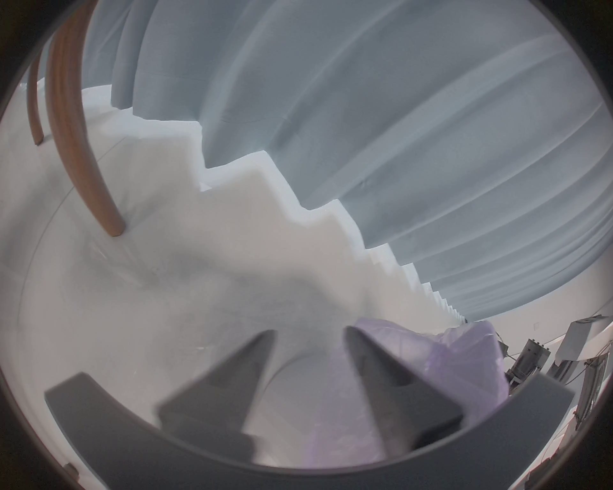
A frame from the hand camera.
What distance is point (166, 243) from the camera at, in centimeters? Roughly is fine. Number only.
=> 18
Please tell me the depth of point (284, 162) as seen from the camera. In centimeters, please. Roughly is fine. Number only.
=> 30
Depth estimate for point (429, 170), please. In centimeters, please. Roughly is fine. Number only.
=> 25
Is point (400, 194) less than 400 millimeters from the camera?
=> yes
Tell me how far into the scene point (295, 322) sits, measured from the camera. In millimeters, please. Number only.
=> 251
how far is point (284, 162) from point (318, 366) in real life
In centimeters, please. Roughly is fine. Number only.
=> 37
